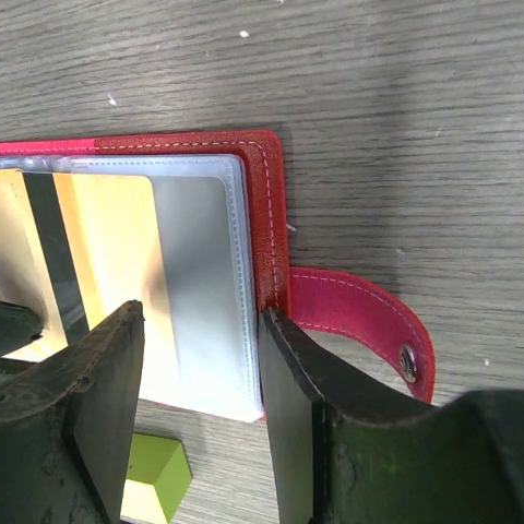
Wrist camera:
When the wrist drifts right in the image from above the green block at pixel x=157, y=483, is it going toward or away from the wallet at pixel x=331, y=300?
toward
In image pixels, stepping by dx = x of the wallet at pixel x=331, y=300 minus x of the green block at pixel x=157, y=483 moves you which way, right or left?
right
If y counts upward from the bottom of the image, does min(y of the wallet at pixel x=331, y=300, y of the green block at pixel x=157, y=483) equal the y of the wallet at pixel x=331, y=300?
no
